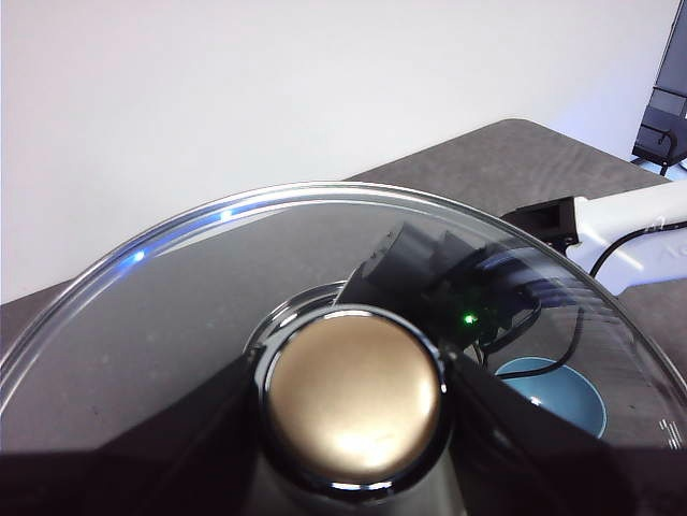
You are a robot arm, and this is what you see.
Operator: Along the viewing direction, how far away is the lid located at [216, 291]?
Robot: 18.3 cm
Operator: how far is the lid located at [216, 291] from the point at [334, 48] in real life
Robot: 76.4 cm
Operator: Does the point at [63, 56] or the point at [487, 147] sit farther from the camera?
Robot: the point at [487, 147]
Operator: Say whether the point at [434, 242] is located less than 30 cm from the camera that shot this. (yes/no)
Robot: yes
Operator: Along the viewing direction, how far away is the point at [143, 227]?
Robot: 83.4 cm
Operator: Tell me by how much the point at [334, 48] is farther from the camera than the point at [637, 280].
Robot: 39.1 cm
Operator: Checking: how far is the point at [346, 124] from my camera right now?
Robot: 95.2 cm
